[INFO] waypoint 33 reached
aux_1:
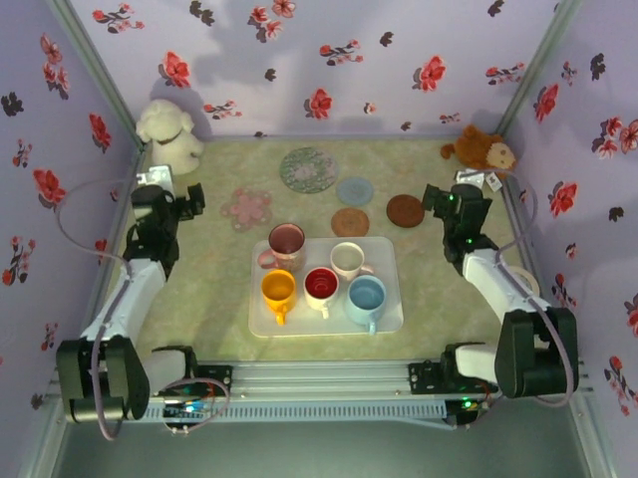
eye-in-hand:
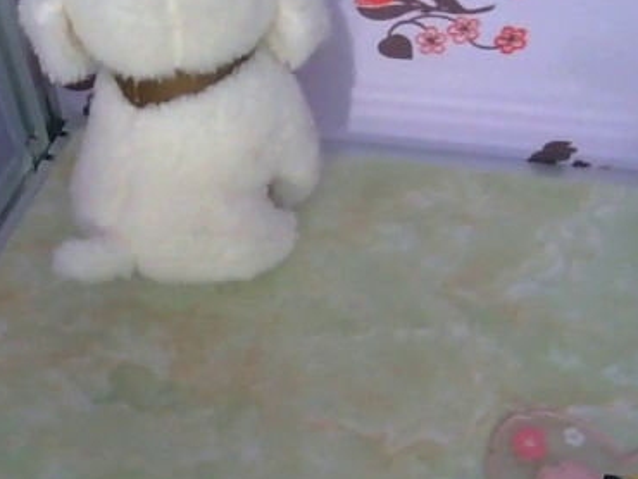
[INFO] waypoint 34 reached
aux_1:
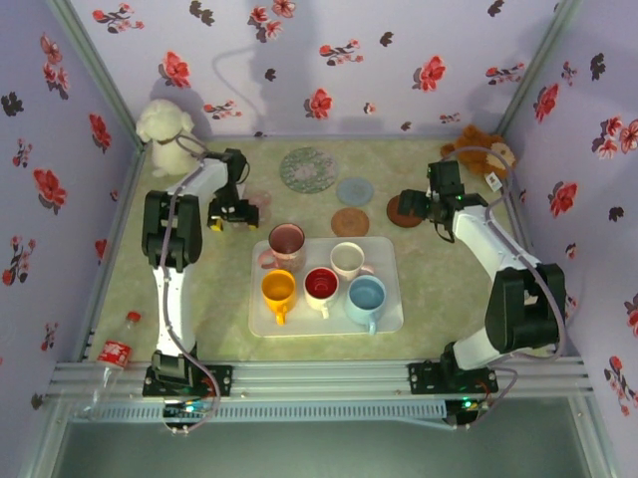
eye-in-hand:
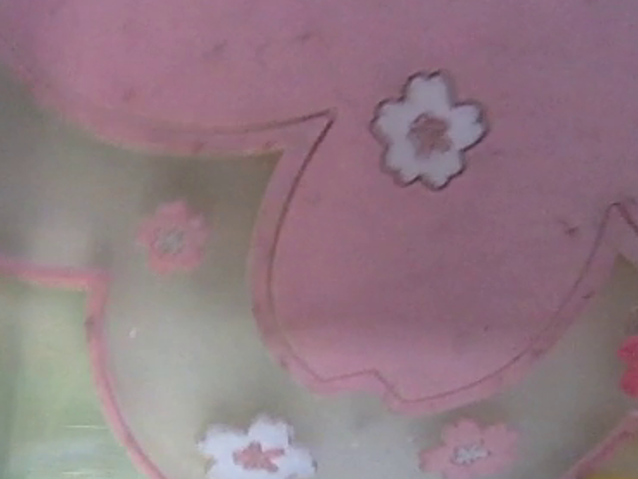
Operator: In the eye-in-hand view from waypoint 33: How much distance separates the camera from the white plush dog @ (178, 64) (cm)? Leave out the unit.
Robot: 32.5
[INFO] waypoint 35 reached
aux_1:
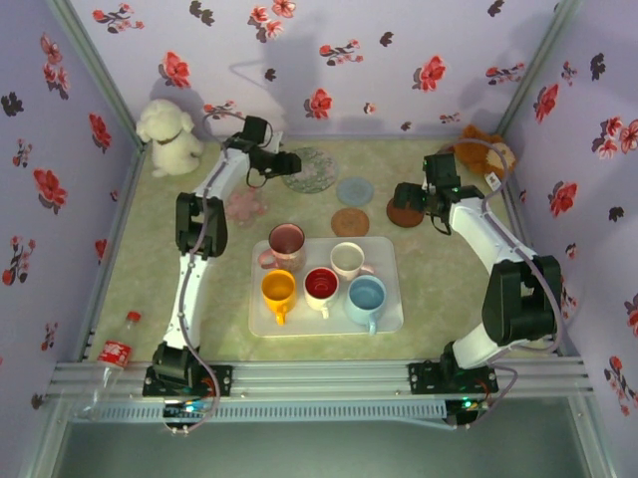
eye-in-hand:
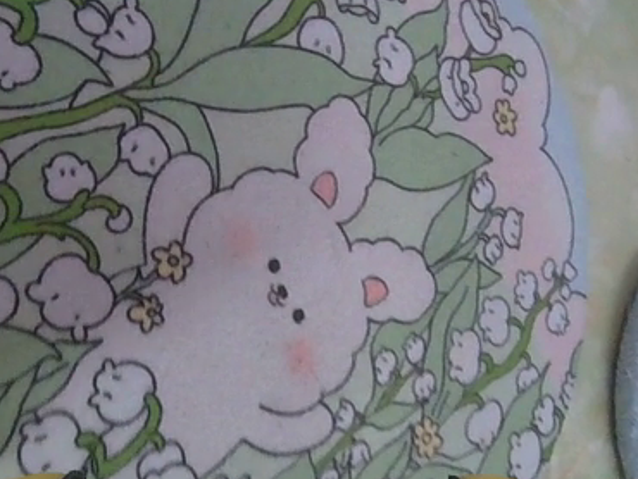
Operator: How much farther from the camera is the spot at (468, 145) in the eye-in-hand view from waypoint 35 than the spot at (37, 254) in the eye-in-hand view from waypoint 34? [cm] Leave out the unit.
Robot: 10.0
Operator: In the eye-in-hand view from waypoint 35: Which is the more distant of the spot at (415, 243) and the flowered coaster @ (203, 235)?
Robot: spot at (415, 243)
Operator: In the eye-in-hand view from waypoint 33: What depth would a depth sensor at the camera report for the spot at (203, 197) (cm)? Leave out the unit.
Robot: 35.2
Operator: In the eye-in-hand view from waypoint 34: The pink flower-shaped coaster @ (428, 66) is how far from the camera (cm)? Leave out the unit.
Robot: 6.2
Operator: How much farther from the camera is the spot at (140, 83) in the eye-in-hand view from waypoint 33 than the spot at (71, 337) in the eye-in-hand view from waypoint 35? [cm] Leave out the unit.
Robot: 22.7
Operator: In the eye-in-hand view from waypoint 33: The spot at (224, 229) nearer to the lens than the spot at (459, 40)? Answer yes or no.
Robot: Yes
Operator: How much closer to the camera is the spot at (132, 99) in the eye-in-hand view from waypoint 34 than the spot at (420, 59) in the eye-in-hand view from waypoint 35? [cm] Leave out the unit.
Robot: 9.9
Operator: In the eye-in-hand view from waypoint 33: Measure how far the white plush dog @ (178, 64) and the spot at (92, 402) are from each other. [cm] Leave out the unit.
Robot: 17.7
